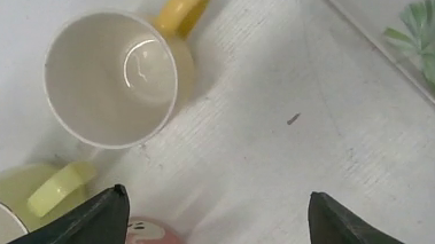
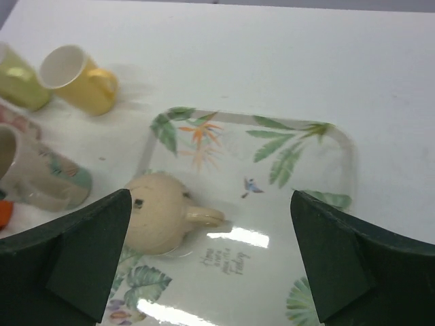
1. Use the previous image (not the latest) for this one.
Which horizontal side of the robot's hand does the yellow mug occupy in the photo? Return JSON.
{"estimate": "left"}
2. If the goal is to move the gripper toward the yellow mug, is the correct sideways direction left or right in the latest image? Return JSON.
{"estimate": "left"}
